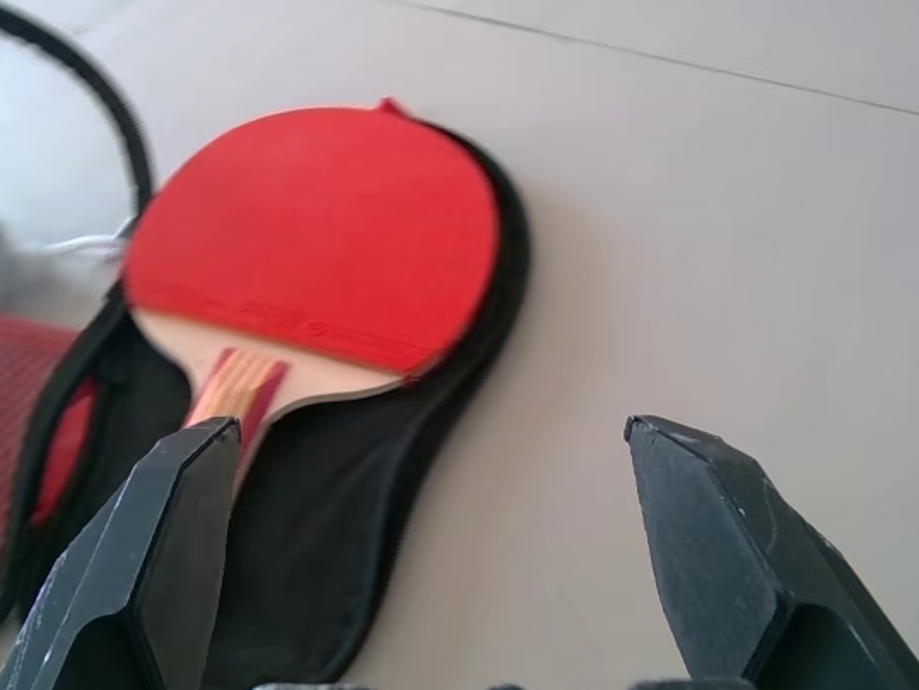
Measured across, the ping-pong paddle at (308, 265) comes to 162 mm.
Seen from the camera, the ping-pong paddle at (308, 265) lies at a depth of 281 mm.
